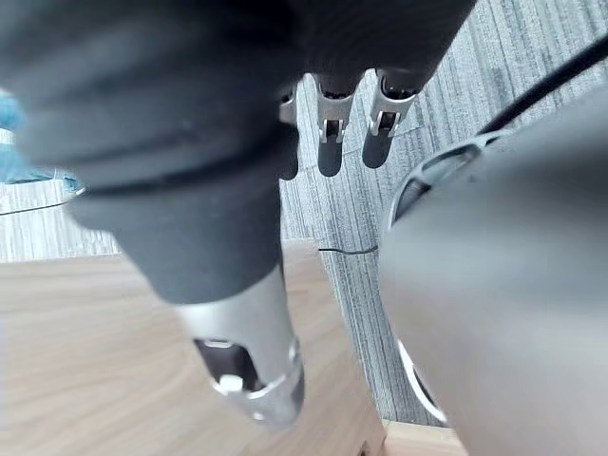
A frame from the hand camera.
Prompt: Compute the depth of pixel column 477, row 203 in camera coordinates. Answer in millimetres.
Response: 100 millimetres or so.

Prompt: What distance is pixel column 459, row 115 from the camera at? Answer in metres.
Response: 0.547 metres or so.

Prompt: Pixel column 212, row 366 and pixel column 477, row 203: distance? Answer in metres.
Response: roughly 0.098 metres

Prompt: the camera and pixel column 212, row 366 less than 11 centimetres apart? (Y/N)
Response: Y

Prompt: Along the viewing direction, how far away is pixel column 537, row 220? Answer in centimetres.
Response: Approximately 8.0 centimetres.

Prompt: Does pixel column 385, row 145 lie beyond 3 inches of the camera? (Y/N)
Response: Y

